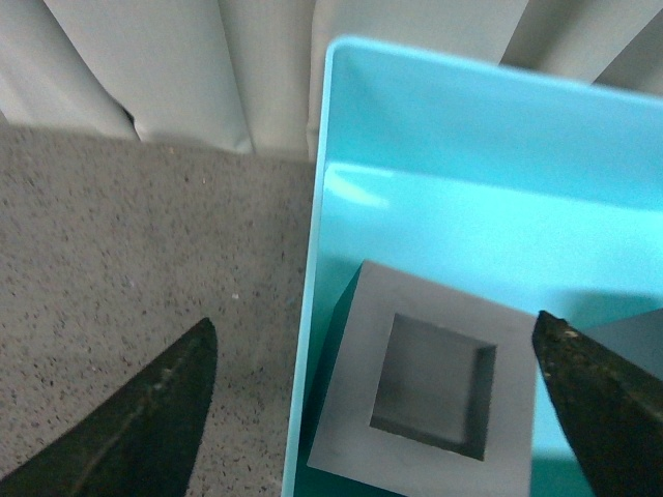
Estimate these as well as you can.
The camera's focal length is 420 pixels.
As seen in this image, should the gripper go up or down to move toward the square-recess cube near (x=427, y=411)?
down
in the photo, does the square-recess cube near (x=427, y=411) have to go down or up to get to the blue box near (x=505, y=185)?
up
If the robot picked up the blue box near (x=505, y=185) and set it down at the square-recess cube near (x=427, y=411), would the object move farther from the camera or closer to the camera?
closer
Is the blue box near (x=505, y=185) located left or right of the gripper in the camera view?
right
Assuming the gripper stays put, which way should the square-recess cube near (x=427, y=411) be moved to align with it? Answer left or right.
left
